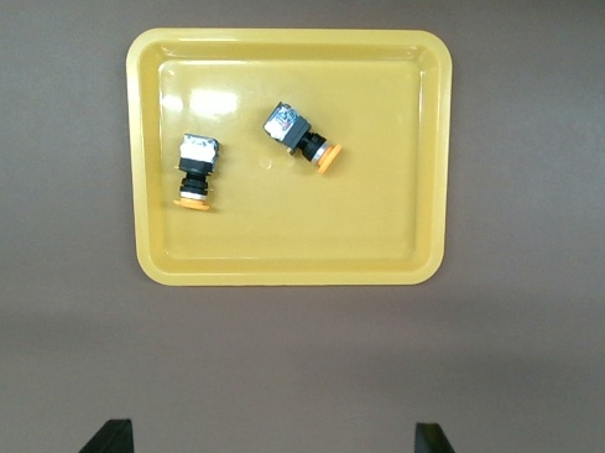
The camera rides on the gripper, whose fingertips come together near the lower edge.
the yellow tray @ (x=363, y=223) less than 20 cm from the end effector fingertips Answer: nope
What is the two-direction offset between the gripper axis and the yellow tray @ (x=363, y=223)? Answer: right by 7.5 cm and up by 5.6 cm
